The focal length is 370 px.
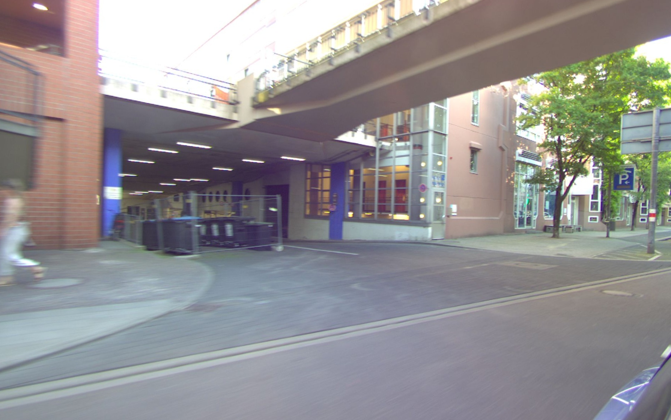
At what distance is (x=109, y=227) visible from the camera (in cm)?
1412

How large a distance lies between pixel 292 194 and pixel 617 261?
1889 centimetres

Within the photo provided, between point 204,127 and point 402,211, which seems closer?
point 204,127

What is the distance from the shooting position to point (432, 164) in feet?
58.5

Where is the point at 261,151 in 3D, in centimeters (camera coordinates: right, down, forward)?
(-383, -291, 1910)

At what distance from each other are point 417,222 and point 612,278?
998cm

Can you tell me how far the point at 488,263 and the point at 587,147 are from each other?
14.6m

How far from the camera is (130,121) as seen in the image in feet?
45.4

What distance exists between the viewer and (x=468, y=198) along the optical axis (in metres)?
20.1

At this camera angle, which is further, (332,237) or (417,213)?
(332,237)

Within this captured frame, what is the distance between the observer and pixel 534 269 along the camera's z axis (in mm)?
9915

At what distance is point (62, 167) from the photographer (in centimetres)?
1021

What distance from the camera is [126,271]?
747 cm

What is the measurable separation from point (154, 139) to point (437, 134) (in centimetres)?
1480

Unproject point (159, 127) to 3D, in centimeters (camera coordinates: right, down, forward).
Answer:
(-703, -316, 1470)

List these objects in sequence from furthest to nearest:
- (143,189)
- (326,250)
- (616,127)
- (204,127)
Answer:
(143,189), (616,127), (204,127), (326,250)

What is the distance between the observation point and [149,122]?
14.1m

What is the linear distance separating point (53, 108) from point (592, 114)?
20894 mm

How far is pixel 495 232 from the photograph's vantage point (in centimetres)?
2210

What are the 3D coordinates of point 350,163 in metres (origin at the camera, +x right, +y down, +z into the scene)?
(0.93, -2.83, 23.68)

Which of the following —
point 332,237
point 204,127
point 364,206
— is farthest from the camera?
point 364,206

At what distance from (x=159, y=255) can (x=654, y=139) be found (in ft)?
61.5

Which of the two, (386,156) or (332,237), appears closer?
(386,156)
